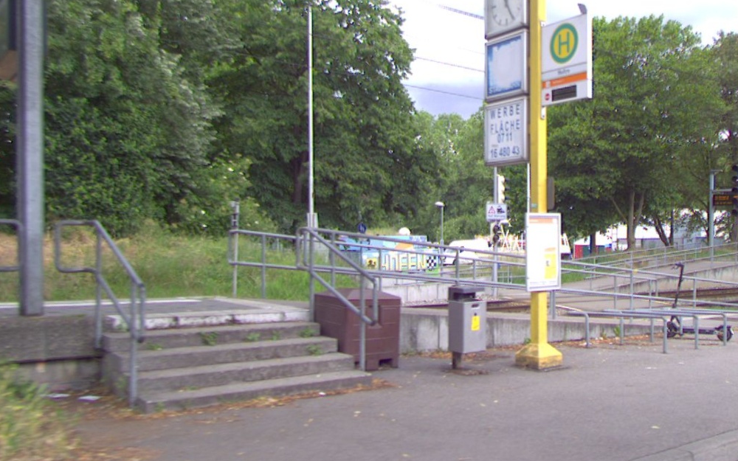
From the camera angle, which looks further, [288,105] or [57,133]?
[288,105]

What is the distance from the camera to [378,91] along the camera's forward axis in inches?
1150

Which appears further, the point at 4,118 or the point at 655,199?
the point at 655,199

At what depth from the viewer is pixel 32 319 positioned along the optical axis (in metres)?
7.11

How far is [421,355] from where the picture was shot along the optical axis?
30.3 ft

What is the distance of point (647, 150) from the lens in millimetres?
32563

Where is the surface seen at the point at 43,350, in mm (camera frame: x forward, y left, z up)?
(7103, 2944, -1067)

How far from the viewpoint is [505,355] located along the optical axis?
30.3 ft

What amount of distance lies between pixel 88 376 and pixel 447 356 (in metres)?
4.02

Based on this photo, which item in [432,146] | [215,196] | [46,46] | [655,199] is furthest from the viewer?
[655,199]

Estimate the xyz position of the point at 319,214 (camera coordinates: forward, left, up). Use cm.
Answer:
(2735, 175, 56)

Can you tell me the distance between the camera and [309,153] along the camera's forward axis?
2887cm

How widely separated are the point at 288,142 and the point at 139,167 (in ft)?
23.8

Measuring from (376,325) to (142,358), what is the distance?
8.17ft

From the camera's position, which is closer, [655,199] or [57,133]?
[57,133]

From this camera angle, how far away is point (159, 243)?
65.1 feet

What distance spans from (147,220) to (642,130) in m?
22.6

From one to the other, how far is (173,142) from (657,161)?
802 inches

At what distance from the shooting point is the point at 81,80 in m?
19.1

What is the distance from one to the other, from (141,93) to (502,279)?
14632 mm

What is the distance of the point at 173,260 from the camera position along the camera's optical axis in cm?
1854

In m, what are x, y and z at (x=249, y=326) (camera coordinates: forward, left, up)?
(7.89, 1.24, -0.97)

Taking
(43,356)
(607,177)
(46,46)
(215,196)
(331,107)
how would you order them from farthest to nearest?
(607,177), (331,107), (215,196), (46,46), (43,356)
